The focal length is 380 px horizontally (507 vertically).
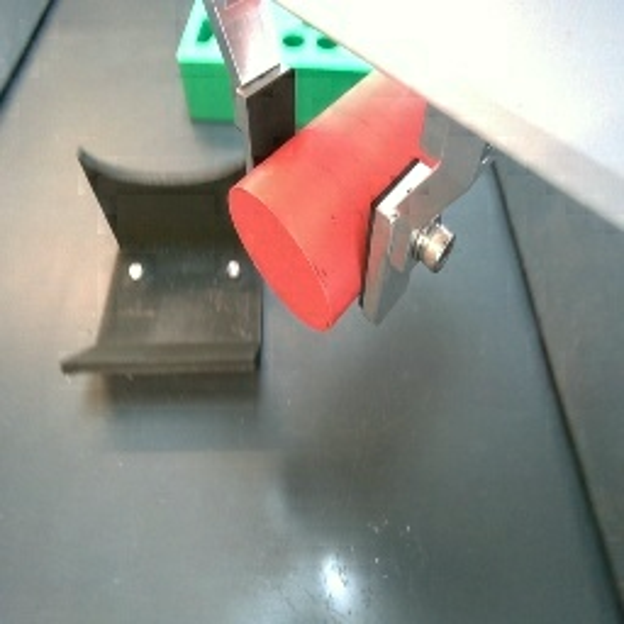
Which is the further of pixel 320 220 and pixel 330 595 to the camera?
pixel 330 595

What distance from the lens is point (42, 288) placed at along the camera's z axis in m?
0.300

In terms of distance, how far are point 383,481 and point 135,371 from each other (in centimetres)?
16.4

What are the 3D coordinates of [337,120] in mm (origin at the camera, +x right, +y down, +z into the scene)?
(11, -49, 130)

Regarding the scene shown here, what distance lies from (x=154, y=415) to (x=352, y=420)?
134 mm

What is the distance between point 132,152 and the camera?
0.365 metres

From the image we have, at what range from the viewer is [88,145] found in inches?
14.56

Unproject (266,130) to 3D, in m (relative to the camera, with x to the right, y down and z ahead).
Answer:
(-0.014, -0.049, 0.138)

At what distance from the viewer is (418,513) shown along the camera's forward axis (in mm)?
232

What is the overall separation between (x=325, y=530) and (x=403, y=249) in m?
0.167

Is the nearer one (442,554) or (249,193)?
(249,193)

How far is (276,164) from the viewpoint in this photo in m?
0.122

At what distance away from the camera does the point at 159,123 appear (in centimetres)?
38.2

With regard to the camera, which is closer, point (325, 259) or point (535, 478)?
point (325, 259)

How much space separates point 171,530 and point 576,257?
1.007 feet

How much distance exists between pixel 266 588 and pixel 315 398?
0.303 feet

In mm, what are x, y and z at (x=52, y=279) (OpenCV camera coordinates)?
(-204, -20, 304)

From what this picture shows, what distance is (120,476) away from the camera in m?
0.242

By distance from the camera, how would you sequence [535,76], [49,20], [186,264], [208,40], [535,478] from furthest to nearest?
[49,20], [208,40], [186,264], [535,478], [535,76]

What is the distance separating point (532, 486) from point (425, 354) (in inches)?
3.55

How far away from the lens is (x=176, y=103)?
39.5cm

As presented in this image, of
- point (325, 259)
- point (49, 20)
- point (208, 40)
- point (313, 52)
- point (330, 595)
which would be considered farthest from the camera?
point (49, 20)

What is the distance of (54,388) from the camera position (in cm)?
26.6
